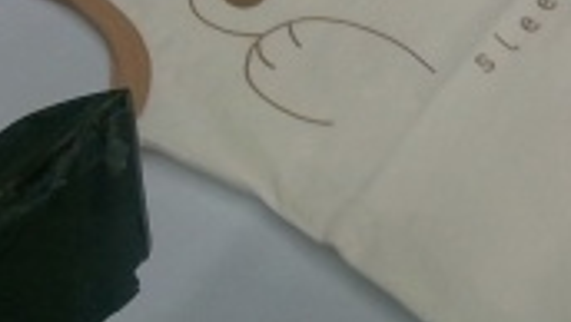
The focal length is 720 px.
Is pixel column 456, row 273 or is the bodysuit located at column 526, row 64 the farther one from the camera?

the bodysuit located at column 526, row 64

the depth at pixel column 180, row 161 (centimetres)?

26.1 cm

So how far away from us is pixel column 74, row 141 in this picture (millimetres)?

80 mm

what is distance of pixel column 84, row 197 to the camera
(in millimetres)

80 mm

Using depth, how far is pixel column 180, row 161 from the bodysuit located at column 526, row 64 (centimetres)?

12.9 cm

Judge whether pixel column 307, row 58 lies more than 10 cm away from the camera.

yes

